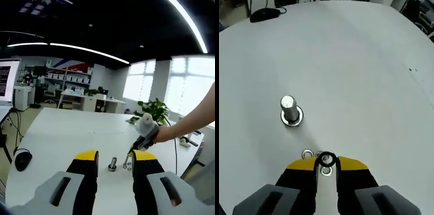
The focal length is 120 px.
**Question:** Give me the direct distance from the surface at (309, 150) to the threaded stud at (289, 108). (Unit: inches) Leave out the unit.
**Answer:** 3

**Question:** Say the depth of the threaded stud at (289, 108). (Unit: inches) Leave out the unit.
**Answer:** 5

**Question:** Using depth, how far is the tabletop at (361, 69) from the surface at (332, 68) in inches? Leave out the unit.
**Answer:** 3

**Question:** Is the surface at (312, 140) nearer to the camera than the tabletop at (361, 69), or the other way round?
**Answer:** surface at (312, 140)

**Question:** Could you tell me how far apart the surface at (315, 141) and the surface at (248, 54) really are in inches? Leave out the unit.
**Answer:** 10

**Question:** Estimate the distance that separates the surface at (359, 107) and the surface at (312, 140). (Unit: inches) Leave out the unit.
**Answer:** 4

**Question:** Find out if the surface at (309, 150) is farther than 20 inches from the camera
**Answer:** Nope

